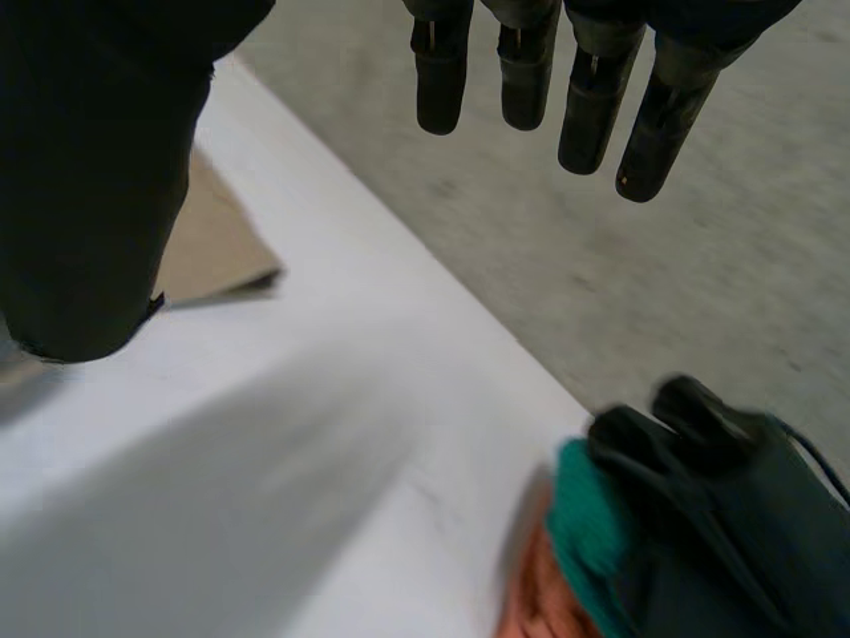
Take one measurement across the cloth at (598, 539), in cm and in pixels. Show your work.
Actual size: about 4.4 cm
Edges: (557, 560), (633, 522)
Size in pixels = sqrt((633 - 557)^2 + (560 - 522)^2) = 85 px
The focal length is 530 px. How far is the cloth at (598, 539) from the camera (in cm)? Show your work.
Distance = focal length * actual size / size in pixels = 530 * 4.4 / 85 = 27.4 cm
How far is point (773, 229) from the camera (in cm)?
56.0
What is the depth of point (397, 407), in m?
0.360
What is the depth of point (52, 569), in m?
0.161
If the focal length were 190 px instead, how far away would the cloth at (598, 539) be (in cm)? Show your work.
Distance = focal length * actual size / size in pixels = 190 * 4.4 / 85 = 9.8 cm
